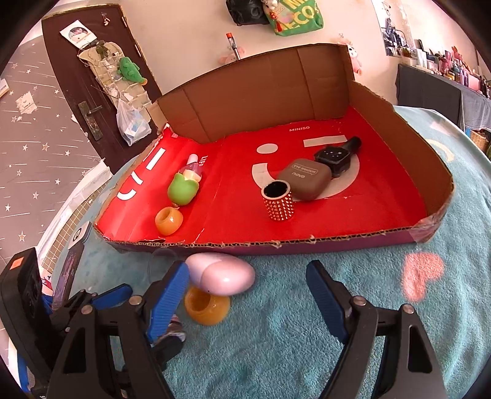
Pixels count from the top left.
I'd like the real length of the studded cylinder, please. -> 36mm.
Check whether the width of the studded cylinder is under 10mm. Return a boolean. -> False
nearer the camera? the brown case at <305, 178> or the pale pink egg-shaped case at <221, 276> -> The pale pink egg-shaped case.
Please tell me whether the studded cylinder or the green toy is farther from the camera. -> The green toy.
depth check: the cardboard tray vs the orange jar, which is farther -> The orange jar.
